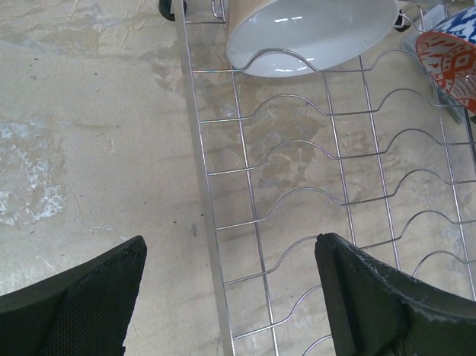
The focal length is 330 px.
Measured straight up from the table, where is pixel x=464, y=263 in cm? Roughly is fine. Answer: 0 cm
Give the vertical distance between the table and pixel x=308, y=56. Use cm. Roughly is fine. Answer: 5 cm
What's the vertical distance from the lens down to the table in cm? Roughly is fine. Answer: 27 cm
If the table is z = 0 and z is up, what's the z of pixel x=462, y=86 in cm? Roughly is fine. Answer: 9 cm
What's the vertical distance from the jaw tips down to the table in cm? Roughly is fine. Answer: 13 cm
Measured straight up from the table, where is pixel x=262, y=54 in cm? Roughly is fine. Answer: 4 cm
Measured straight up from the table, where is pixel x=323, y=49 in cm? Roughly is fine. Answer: 5 cm
